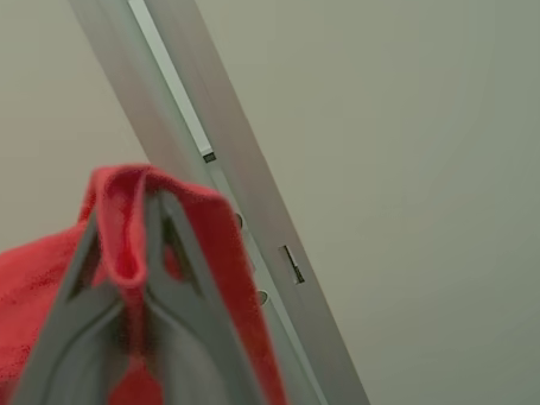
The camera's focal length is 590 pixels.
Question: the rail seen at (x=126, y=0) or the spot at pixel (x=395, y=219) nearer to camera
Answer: The rail seen at (x=126, y=0)

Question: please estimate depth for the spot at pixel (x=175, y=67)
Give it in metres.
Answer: 0.431 m

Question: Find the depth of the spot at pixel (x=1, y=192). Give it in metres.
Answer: 0.444 m

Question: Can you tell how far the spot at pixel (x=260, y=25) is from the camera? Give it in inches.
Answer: 16.9 in

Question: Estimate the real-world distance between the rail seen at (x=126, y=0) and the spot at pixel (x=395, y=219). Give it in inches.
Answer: 10.2 in

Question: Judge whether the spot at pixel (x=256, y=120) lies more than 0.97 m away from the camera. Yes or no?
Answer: No

